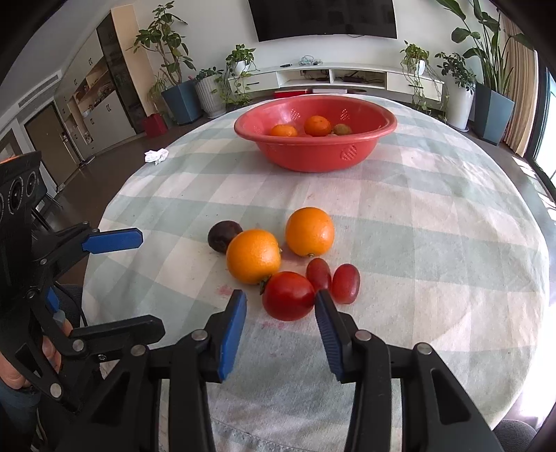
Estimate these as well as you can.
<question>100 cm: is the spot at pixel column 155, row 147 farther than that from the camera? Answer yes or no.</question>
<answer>Yes.</answer>
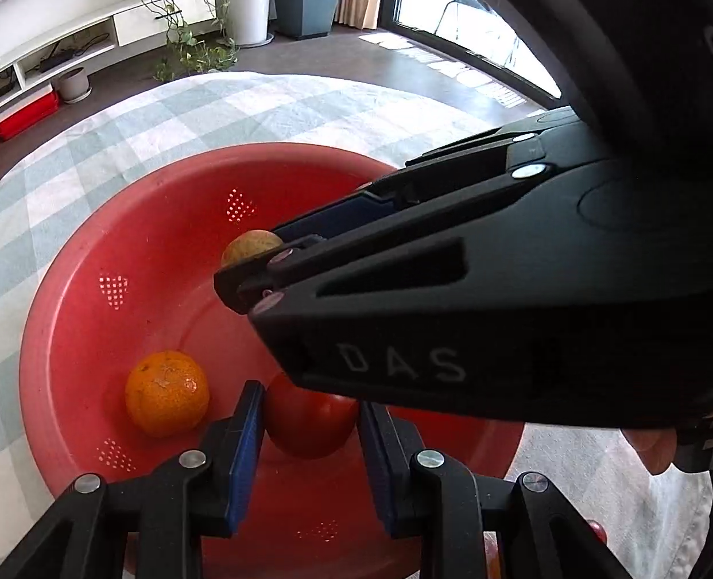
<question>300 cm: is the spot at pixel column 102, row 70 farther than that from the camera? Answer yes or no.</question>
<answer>No.</answer>
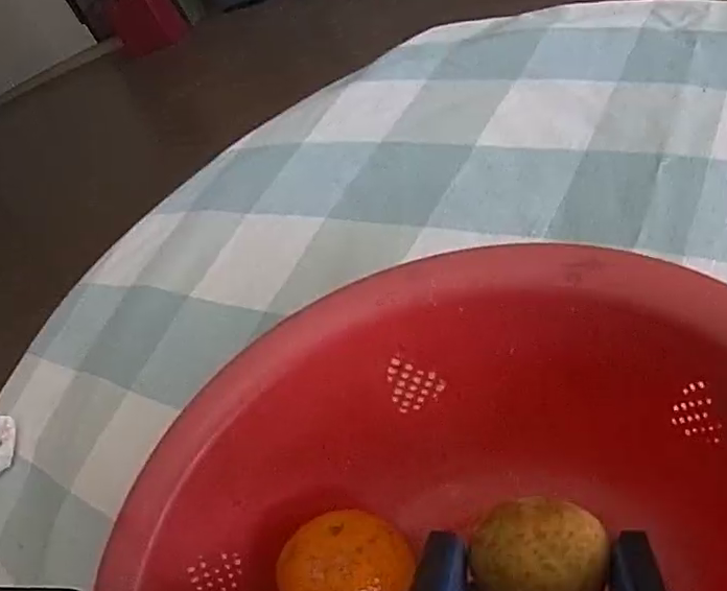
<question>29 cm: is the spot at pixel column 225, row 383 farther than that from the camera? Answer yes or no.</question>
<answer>No.</answer>
